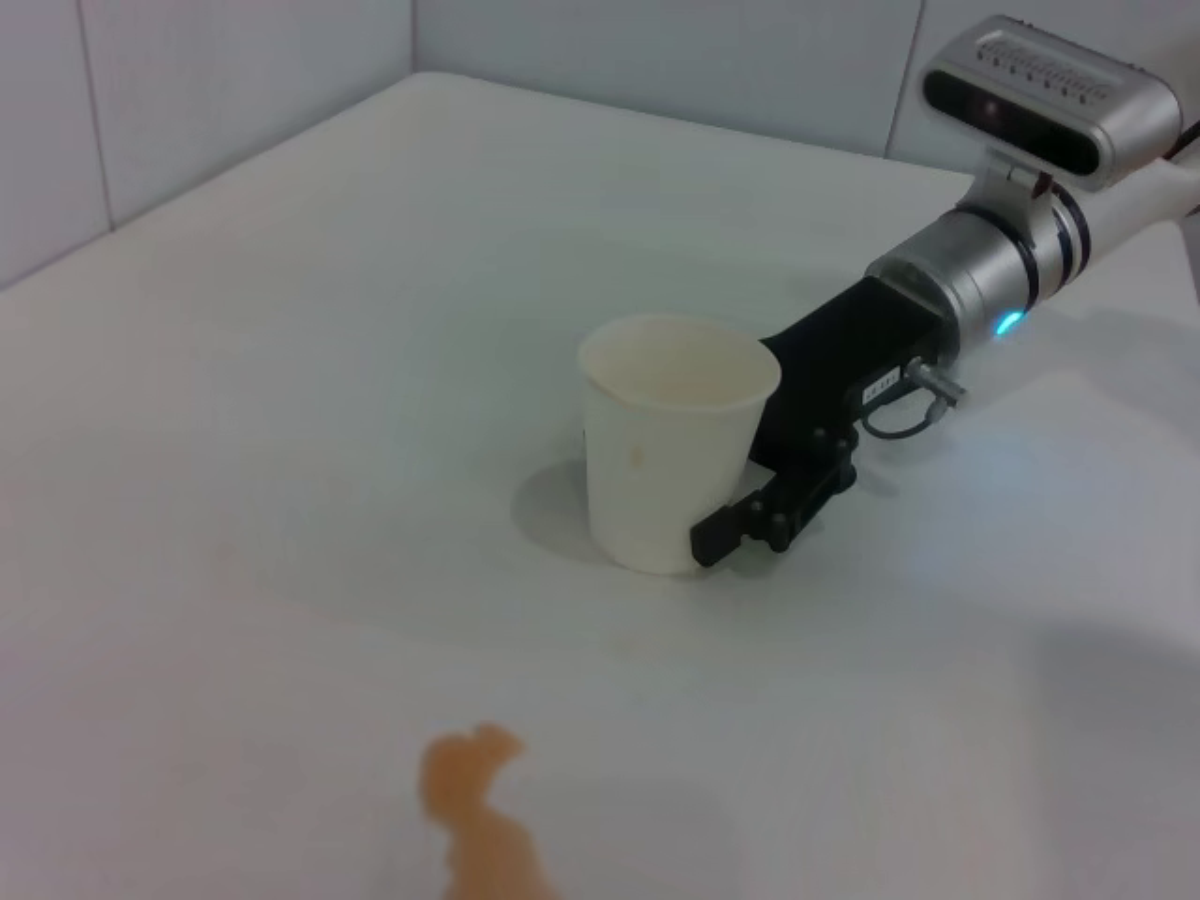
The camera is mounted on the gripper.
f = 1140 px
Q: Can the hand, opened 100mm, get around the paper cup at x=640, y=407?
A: yes
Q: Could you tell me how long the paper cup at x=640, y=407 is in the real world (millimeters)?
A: Around 96mm long.
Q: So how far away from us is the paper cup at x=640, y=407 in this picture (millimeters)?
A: Roughly 387mm.
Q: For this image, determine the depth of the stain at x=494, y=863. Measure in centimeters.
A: Depth: 32.6cm.
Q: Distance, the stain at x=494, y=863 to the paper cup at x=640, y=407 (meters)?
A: They're about 0.152m apart.
